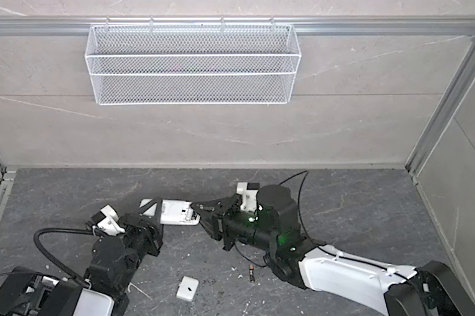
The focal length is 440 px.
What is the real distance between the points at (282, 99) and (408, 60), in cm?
32.3
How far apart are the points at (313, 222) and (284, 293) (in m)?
0.229
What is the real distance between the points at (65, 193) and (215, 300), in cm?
50.2
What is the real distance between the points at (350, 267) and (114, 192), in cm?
71.9
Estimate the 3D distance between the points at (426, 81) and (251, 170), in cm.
48.0
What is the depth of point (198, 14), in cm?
92.1
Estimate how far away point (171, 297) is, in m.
0.977
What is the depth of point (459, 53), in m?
1.001
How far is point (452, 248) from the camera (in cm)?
112.1
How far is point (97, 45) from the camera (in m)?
0.945
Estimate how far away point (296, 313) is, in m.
0.958
